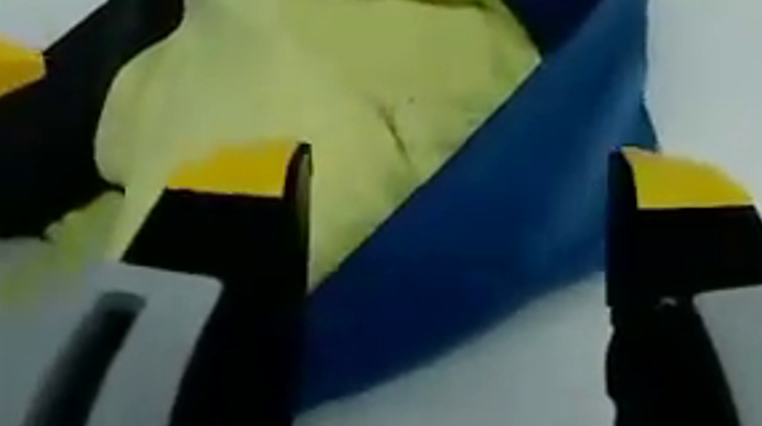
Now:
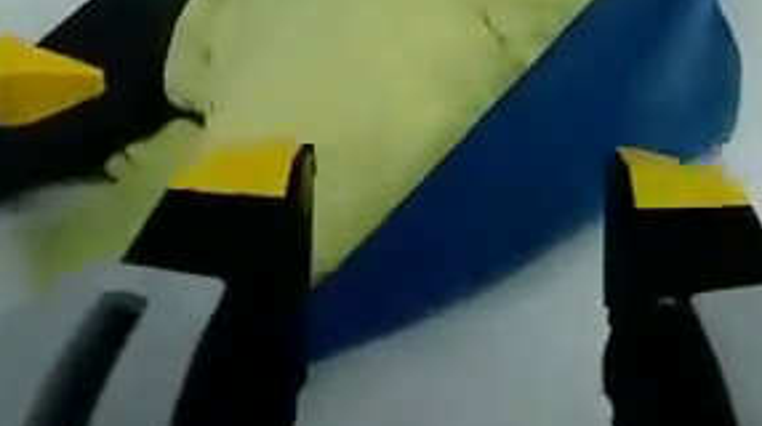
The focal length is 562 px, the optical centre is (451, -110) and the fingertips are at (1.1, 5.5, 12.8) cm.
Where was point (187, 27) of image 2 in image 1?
[118, 100]
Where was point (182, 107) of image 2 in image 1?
[111, 180]
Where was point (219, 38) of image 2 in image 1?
[148, 113]
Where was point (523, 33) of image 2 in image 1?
[427, 139]
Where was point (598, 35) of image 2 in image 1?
[517, 132]
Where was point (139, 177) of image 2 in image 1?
[76, 240]
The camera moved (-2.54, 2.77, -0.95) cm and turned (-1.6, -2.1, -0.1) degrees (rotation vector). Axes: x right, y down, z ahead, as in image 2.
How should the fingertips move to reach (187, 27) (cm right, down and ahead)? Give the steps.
Same point in image 1: (118, 100)
Lens distortion: too large to triangulate
Depth ≈ 21.9 cm
Right of the camera ≈ -11.4 cm
Down from the camera ≈ 5.9 cm
From the fingertips = (right, down, depth) - fingertips = (-11.4, 5.9, 21.9) - (1.1, 5.5, 12.8) = (-12.5, 0.4, 9.1) cm
Would the fingertips close on that exact spot? no
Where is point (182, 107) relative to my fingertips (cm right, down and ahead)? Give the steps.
Same point in image 1: (111, 180)
Lens distortion: too large to triangulate
Depth ≈ 19.9 cm
Right of the camera ≈ -11.0 cm
Down from the camera ≈ 8.9 cm
From the fingertips = (right, down, depth) - fingertips = (-11.0, 8.9, 19.9) - (1.1, 5.5, 12.8) = (-12.1, 3.4, 7.1) cm
Would the fingertips close on that exact spot? no
